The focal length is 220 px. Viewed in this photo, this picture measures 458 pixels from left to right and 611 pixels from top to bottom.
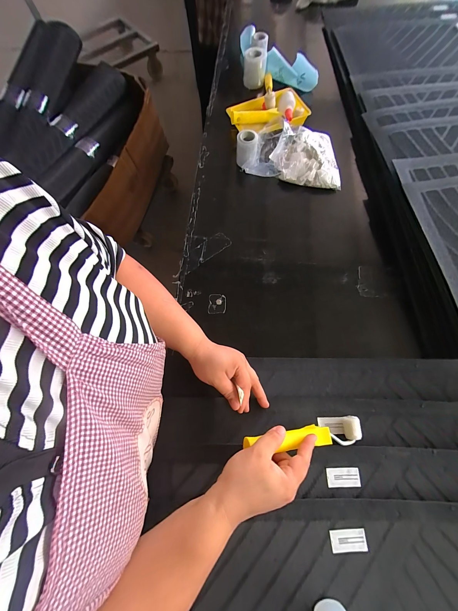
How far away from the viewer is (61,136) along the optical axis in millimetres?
987

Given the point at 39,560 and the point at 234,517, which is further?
the point at 234,517

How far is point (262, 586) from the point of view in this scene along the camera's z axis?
0.310m

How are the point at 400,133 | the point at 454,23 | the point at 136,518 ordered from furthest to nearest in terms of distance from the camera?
the point at 454,23
the point at 400,133
the point at 136,518

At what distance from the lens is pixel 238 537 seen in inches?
12.84

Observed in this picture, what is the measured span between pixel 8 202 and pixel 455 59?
118.0 centimetres

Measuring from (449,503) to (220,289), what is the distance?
49.0 centimetres

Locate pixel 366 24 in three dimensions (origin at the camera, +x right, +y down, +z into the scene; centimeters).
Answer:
(45.5, -93.2, 74.4)

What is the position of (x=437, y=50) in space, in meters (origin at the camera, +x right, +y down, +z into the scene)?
(0.635, -0.779, 0.685)

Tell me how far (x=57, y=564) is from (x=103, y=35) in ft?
9.045

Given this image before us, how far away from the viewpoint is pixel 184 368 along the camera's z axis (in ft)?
1.414

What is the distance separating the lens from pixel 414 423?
368mm

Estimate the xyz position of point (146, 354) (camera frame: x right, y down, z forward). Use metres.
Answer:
(-0.097, 0.058, 0.266)

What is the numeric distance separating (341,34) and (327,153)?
54.5 cm

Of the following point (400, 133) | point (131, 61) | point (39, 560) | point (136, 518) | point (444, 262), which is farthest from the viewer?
point (131, 61)

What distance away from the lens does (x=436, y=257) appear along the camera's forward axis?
0.433 m

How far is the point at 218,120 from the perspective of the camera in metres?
0.629

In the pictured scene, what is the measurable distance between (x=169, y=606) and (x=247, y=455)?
145 mm

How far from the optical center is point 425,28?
0.702m

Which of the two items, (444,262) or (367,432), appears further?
(444,262)

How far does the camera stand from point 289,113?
0.585 meters

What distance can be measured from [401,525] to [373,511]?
0.039 m

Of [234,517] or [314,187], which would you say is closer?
[234,517]
